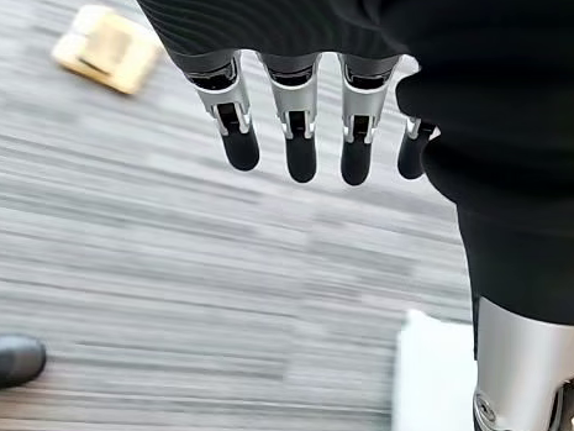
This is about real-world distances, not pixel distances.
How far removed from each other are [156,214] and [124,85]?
0.670 ft

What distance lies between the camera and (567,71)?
1.64 inches

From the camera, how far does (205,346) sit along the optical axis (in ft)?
1.882

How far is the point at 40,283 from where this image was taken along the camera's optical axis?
0.558 m

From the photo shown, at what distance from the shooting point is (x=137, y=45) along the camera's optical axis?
66.7 centimetres

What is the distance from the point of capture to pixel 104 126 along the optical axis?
0.629 meters

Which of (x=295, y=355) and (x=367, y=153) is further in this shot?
(x=295, y=355)

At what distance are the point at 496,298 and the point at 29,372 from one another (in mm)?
612

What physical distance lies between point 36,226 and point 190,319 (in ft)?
0.792

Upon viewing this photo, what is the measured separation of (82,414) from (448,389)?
49.3cm

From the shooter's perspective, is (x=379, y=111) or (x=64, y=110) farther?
(x=64, y=110)

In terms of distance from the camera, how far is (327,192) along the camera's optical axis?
26.60 inches

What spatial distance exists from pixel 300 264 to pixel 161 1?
560 millimetres

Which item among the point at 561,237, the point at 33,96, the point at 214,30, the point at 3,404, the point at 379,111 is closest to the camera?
the point at 561,237

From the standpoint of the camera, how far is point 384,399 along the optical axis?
60.2 cm

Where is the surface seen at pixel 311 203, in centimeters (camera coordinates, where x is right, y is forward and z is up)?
(4.3, 66.4, 2.0)

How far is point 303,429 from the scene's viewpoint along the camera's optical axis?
56.7 cm

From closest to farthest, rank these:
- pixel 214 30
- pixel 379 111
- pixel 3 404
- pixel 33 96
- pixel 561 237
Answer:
pixel 561 237, pixel 214 30, pixel 379 111, pixel 3 404, pixel 33 96

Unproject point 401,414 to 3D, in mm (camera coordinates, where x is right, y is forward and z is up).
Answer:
(173, 545, -302)

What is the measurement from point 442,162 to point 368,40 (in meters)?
0.045

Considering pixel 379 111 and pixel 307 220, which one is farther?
pixel 307 220

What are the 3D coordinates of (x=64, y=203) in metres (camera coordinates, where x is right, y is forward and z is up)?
(-0.310, 0.590, 0.014)

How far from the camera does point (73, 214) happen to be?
1.930ft
